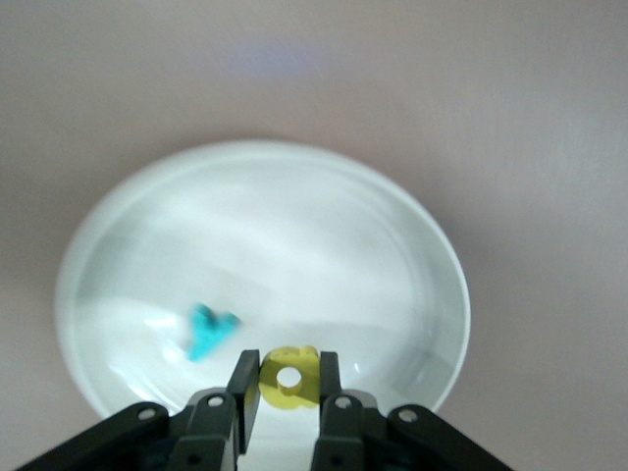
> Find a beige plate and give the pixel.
(392, 256)
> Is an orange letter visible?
no
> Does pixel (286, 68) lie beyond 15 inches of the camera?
no
